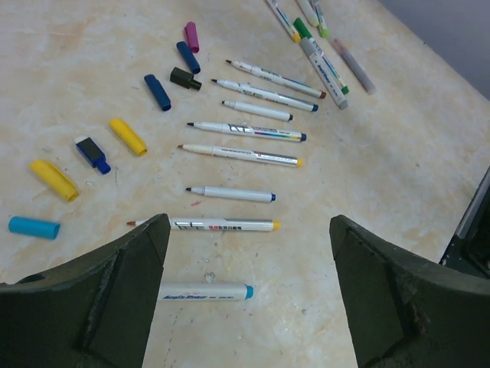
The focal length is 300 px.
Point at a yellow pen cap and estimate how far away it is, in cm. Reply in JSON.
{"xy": [44, 169], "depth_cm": 23.8}
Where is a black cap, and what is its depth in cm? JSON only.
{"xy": [182, 78], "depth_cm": 32.2}
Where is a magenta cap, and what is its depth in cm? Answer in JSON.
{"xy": [191, 32], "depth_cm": 36.1}
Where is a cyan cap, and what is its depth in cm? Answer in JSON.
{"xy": [21, 225], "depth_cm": 21.7}
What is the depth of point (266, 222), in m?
0.28
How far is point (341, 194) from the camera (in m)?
0.34
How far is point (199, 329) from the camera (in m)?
0.23
